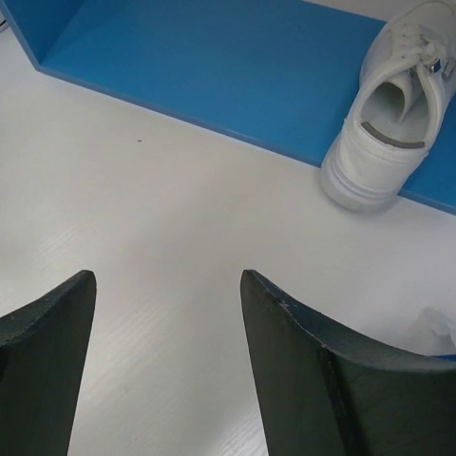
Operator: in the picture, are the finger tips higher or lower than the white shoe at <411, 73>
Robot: Lower.
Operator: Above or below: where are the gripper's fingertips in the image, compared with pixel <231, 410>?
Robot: Above.
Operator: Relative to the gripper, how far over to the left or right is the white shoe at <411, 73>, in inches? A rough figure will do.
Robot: Right 8 in.
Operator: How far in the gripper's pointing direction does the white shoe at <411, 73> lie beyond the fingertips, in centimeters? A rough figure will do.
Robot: Approx. 21 cm.
